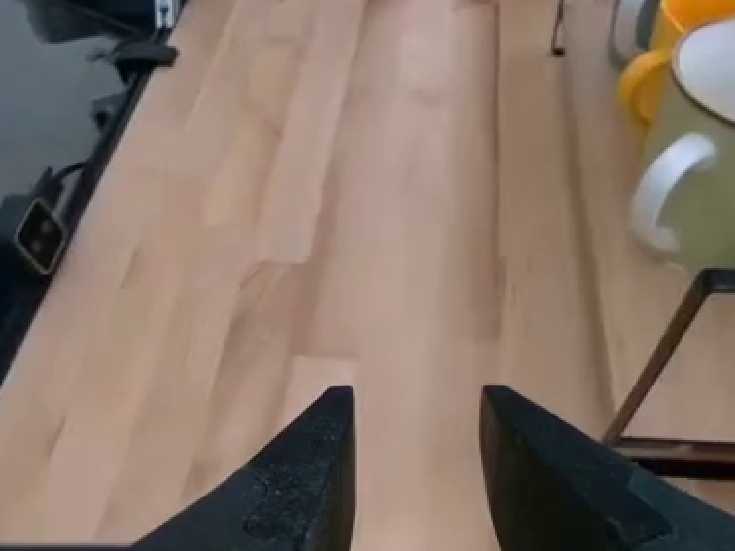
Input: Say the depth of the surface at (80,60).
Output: Around 2017 mm.
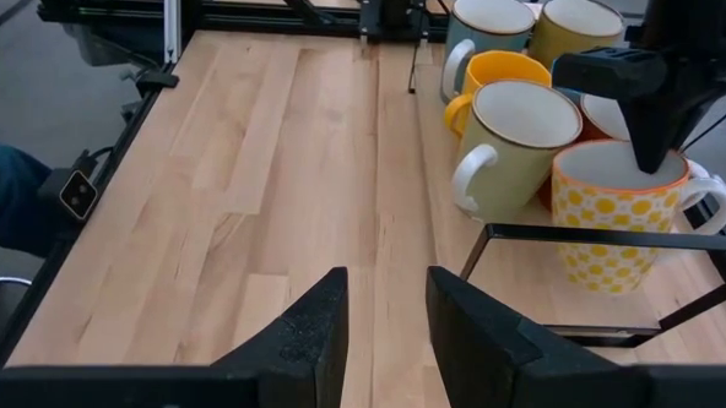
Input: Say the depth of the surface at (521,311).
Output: Around 374 mm.
